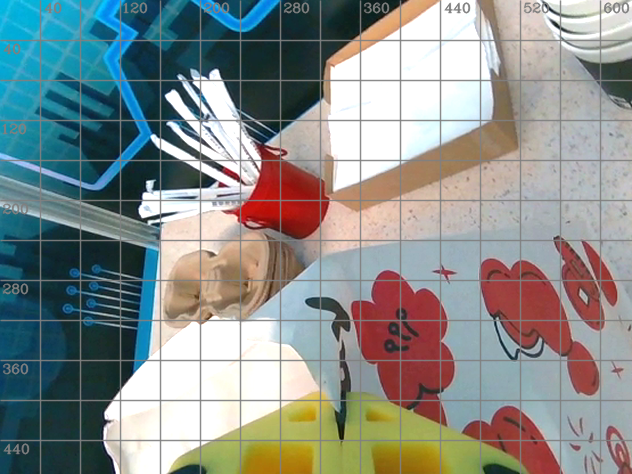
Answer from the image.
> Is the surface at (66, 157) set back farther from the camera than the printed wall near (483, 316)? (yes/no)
Yes.
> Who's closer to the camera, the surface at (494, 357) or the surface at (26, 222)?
The surface at (494, 357).
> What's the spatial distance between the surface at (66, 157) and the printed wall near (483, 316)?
Approx. 83.4 cm.
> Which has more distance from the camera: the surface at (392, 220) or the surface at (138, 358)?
The surface at (138, 358).
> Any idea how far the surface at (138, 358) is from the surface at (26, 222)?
Approx. 33.4 cm.
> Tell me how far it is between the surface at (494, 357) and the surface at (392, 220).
Approx. 37.2 cm.
